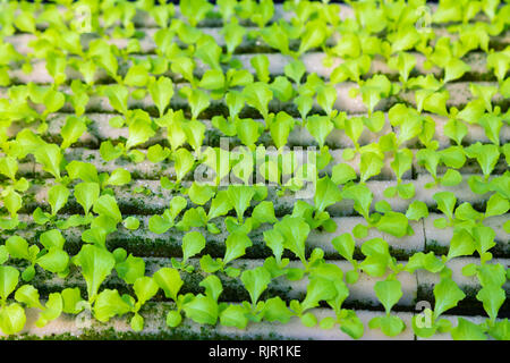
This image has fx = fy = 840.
<question>Length of the young lettuce plant near x=332, y=296 (longest side)?</question>
<answer>5.3 centimeters.</answer>
<question>I need the width of the green leaf near x=94, y=267.</question>
<answer>2.5 centimeters.</answer>
<question>I'm curious how wide the young lettuce plant near x=332, y=296 is.</question>
<answer>3.7 centimeters.</answer>
<question>What depth would a depth sensor at the camera report for the green leaf near x=94, y=267?</question>
<answer>56.6 centimeters.</answer>
<question>Tell me how far into the scene the lettuce seedling near x=440, y=306 sits, measured from the camera.</question>
<answer>55.4 centimeters.</answer>
